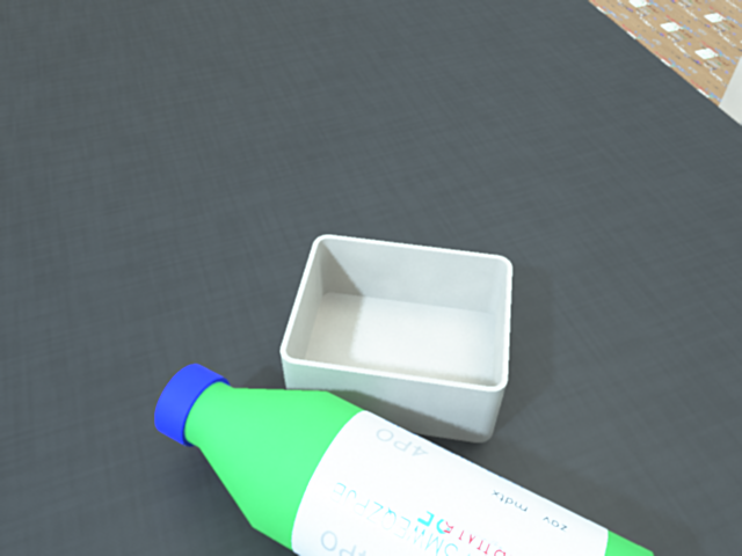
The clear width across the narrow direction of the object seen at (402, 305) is 7.0 centimetres.
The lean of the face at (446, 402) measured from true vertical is 0 deg.
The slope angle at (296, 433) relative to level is 5 deg.
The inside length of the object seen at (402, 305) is 8.8 centimetres.
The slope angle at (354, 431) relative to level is 19 deg.
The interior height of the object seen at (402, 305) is 3.9 centimetres.
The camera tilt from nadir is 42 deg.
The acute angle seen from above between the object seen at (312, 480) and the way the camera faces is 61 deg.
